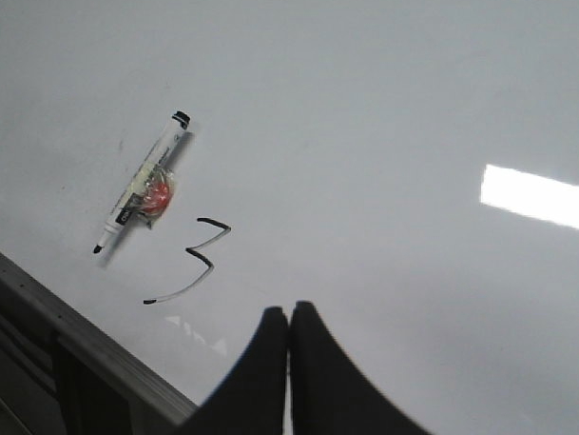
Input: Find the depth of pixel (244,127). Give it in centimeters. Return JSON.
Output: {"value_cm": 40.2}
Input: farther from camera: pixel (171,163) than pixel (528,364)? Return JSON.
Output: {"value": true}
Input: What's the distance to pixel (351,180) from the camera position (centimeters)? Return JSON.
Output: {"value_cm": 34.6}
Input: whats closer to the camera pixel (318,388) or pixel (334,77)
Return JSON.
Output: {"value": "pixel (318,388)"}
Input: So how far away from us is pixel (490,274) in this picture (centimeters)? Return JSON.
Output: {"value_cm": 29.0}
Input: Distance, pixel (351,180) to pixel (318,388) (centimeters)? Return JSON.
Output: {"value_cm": 27.7}
